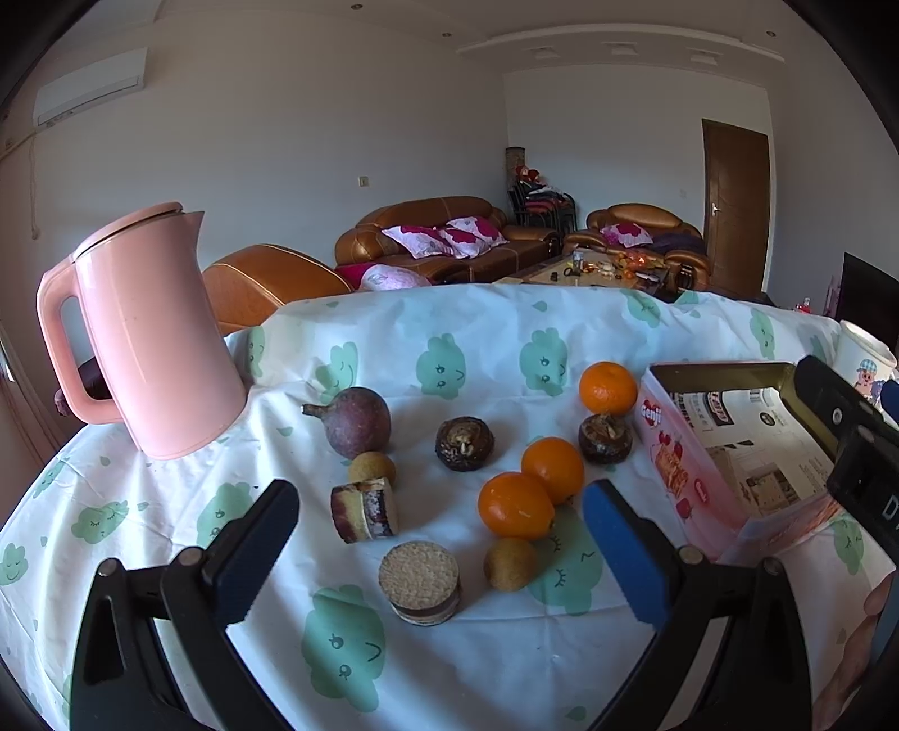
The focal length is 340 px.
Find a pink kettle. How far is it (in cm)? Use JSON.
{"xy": [173, 336], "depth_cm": 22.3}
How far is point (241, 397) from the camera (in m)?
0.306
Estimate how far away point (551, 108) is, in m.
3.172
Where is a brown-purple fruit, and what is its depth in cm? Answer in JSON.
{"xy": [357, 417], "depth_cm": 20.9}
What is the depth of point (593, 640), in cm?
11.1
